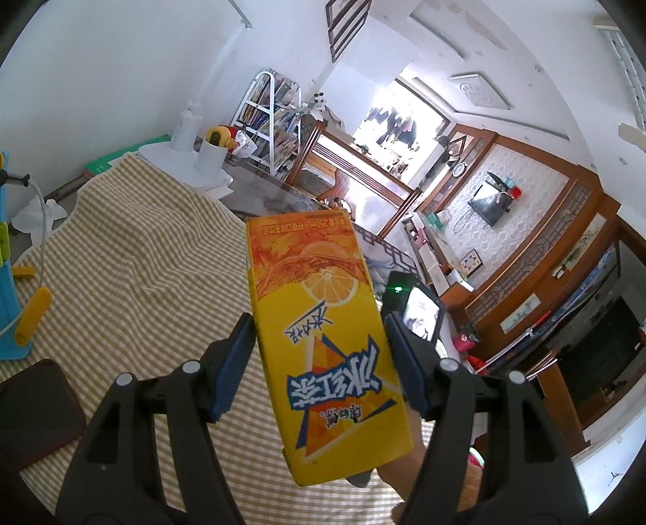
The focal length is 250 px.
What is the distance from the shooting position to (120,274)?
0.752 feet

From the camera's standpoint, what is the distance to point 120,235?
9.95 inches

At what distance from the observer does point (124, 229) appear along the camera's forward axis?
25.7cm

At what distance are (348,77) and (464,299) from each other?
3335mm

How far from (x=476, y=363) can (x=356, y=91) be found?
3737mm

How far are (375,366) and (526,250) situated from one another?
288.3cm

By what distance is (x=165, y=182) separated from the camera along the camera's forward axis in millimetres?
345

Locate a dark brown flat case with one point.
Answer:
(36,412)

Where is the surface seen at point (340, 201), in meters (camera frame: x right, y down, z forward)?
(0.063, -0.174, 0.830)

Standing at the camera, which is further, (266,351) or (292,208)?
(292,208)

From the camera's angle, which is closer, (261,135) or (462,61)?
(261,135)

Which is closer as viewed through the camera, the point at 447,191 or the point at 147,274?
the point at 147,274

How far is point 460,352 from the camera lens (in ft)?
6.92

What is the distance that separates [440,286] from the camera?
8.707 ft

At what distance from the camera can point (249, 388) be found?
247mm

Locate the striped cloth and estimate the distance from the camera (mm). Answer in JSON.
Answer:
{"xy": [133, 263], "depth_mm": 248}

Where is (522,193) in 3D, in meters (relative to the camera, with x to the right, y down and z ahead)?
(2.571, -0.766, 2.344)

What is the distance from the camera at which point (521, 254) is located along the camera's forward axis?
6.688 ft

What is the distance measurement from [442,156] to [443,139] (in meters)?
0.40
